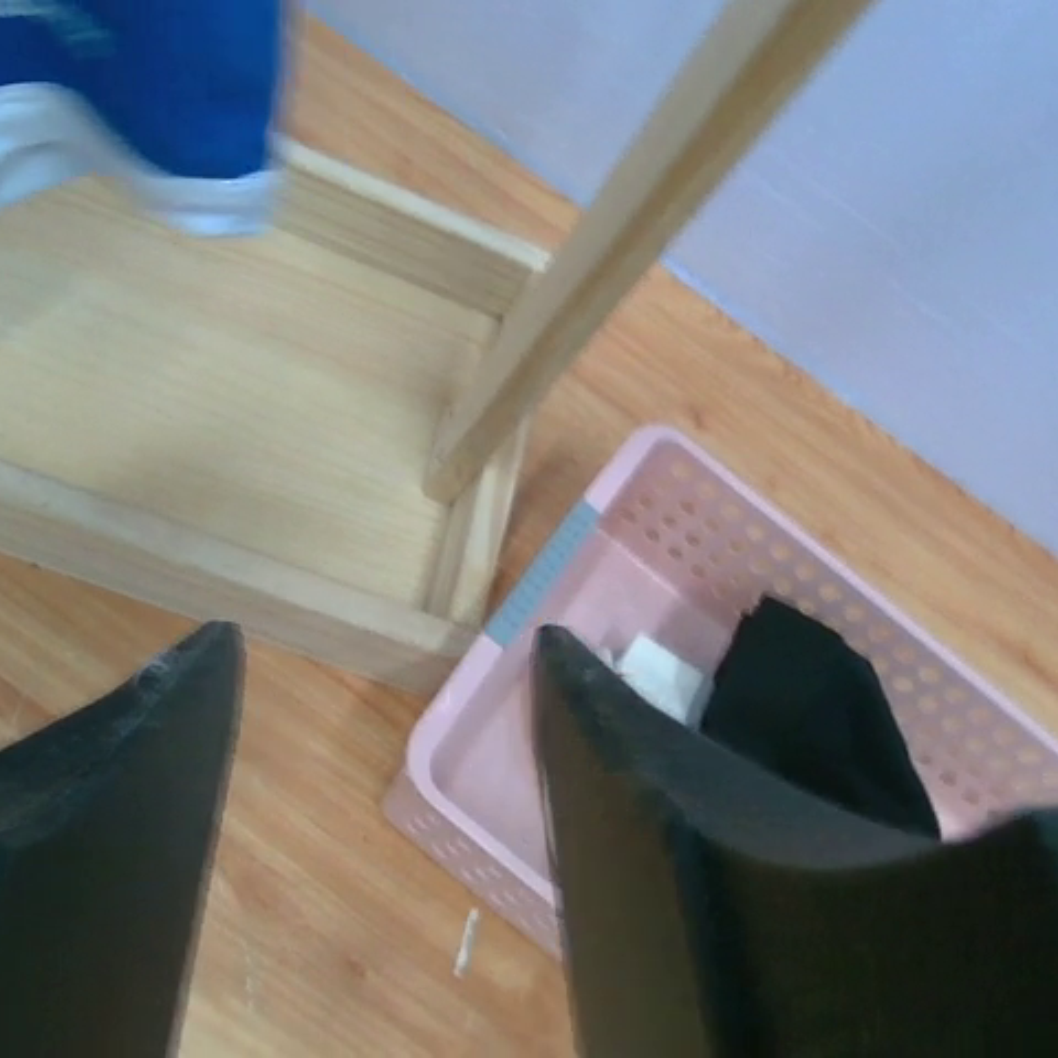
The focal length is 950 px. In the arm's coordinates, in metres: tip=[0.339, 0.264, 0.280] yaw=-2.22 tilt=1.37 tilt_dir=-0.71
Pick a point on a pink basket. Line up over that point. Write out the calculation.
Pink basket: pixel (865, 596)
Going straight down, the gripper lands at: (209, 879)
Offset right in the picture ≈ 0.271 m
Offset up in the picture ≈ 0.121 m
Picture right, in the arm's axes = (cos(yaw), sin(yaw)) = (cos(-2.22), sin(-2.22)) = (-0.605, -0.797)
Picture up, in the arm's axes = (-sin(yaw), cos(yaw)) = (0.797, -0.605)
Move = offset right × picture right + offset up × picture up = 0.271 × (-0.605, -0.797) + 0.121 × (0.797, -0.605) = (-0.068, -0.289) m
New position = tip + move = (0.339, 0.264) + (-0.068, -0.289) = (0.271, -0.025) m
Length of the move = √((-0.068)² + (-0.289)²) = 0.297 m
Already lined up (within 0.02 m)? 0.297 ≥ 0.02, so no
